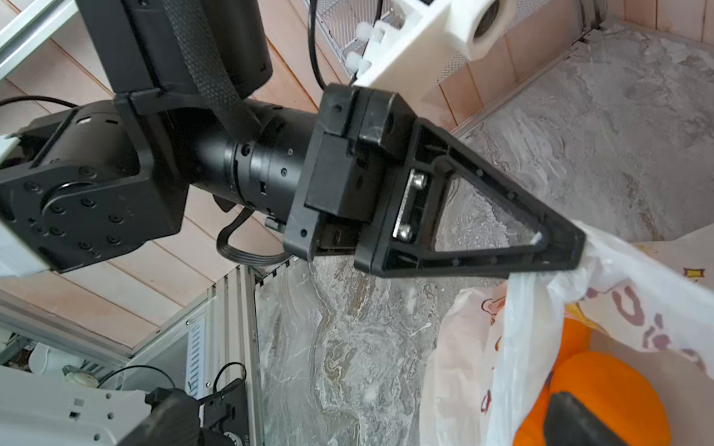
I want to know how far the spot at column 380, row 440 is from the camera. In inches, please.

15.9 inches

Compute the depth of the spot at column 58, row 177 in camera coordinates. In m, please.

0.169 metres

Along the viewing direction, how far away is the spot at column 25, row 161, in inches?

7.4 inches

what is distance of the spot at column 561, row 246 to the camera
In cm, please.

14.1 centimetres

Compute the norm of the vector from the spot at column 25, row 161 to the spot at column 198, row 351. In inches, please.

20.2 inches

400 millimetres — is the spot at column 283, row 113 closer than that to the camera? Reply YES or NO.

YES

